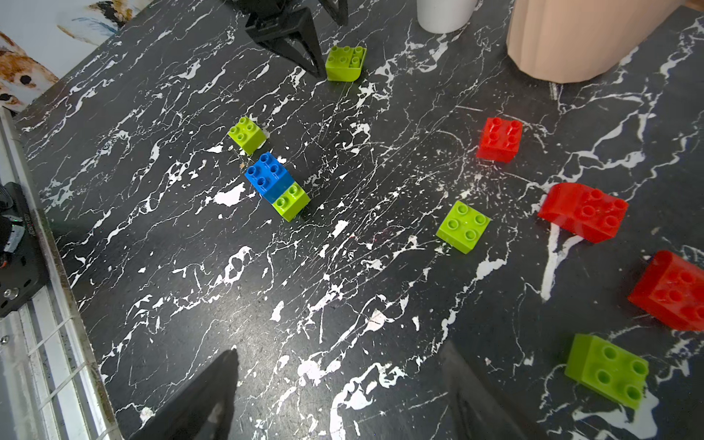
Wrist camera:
Question: In the frame, is the square lime brick at (609, 370) right or left of the jaws?
Answer: right

Question: What horizontal direction, left or right, takes the square lime brick at (609, 370) to the blue brick at (267, 175) in this picture?
Answer: left

Question: To land on the blue brick at (267, 175), should the square lime brick at (609, 370) move up or down on screen?
Answer: up

